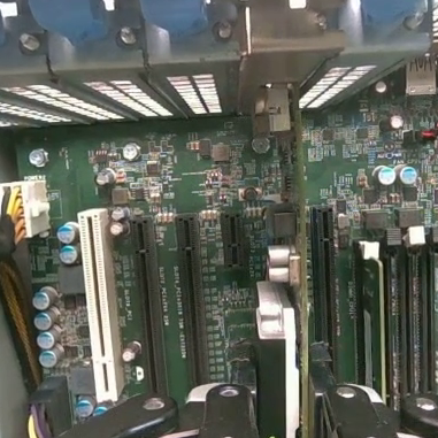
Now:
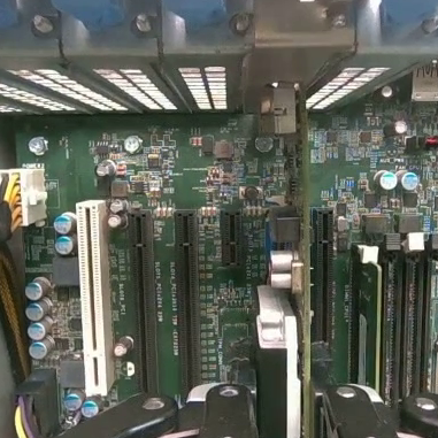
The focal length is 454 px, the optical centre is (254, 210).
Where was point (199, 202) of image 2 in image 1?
[199, 206]
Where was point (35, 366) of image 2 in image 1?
[46, 374]
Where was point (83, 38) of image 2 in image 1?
[69, 53]
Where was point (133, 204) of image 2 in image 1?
[135, 210]
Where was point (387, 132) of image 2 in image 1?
[384, 128]
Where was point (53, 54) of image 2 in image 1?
[42, 70]
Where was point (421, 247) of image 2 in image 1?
[422, 241]
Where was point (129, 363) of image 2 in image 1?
[138, 368]
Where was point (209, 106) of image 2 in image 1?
[204, 110]
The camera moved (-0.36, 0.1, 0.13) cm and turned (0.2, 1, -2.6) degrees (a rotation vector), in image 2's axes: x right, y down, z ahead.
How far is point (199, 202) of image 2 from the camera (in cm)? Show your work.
Same point in image 1: (199, 206)
Lens distortion: small
With the camera's turn undone = (199, 206) rotated by (-0.2, -1, 2.6) degrees = (191, 205)
Disparity in x = 191 − 199 = -8 px, too small to triangulate
Depth by eye ≈ 20.8 cm
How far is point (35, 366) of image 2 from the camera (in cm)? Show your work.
Same point in image 1: (46, 374)
Lens distortion: small
With the camera's turn undone = (46, 374) rotated by (-0.2, -1, 2.6) degrees = (29, 367)
Disparity in x = 29 − 35 = -6 px, too small to triangulate
Depth by eye ≈ 20.9 cm
